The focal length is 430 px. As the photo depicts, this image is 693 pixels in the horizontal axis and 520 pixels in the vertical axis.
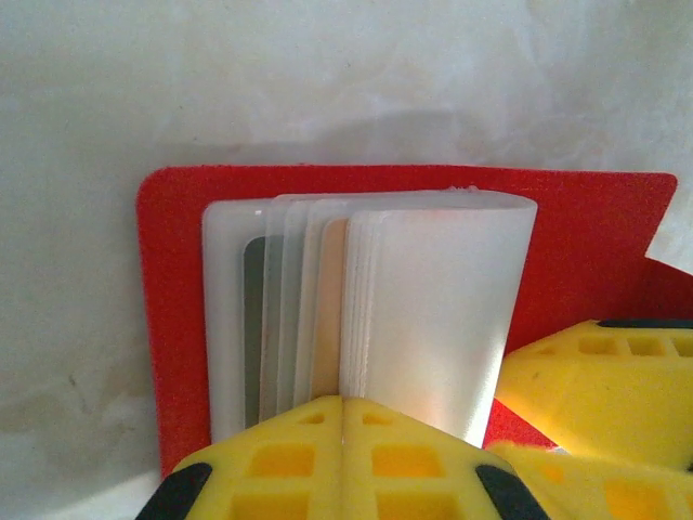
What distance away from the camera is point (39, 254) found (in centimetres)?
6.6

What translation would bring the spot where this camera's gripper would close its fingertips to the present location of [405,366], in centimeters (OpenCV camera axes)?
(1.4, -1.2, 0.0)

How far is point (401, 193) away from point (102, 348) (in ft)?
0.212

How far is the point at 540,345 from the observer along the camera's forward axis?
0.131m

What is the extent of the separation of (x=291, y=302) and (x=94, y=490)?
0.175ft

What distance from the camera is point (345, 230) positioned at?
78 millimetres

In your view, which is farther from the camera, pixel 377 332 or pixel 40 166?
pixel 377 332

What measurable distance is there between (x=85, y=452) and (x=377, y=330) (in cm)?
6.0

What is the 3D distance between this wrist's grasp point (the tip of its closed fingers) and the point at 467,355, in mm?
34

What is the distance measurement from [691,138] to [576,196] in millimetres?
121

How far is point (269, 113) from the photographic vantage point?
79 millimetres

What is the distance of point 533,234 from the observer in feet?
0.388

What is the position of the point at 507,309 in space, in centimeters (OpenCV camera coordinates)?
(4.2, 1.1, 10.5)

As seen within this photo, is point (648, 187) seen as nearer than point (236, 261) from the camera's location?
No

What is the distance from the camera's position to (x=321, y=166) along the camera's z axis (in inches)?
3.27

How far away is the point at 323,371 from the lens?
0.282ft

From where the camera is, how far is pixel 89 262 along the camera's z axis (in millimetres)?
70

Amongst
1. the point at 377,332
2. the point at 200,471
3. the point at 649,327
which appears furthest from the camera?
the point at 649,327

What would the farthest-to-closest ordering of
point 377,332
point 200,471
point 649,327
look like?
point 649,327 > point 377,332 > point 200,471

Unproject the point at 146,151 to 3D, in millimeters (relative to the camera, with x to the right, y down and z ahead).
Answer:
(-32, -19, 70)

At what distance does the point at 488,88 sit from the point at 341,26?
4.7 centimetres

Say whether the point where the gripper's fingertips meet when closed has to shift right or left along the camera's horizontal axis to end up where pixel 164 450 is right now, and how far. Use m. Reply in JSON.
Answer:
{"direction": "left", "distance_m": 0.036}

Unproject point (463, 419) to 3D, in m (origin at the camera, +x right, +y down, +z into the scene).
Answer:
(0.033, 0.041, 0.112)

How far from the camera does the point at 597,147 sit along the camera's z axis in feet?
0.487

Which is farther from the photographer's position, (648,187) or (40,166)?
(648,187)

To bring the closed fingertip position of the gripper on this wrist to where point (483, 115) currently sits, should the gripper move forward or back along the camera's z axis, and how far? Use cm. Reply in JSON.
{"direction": "forward", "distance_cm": 1.8}
